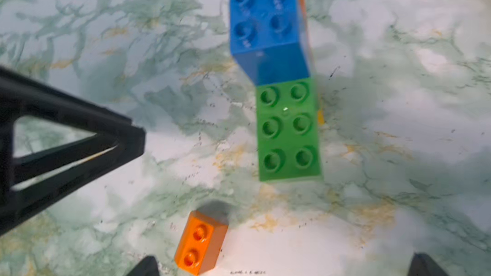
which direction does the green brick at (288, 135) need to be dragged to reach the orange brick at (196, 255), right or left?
Left
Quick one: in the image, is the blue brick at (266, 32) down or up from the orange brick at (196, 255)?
Up
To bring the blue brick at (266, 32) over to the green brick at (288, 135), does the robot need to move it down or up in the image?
Down
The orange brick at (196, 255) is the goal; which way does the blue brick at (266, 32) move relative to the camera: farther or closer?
Farther
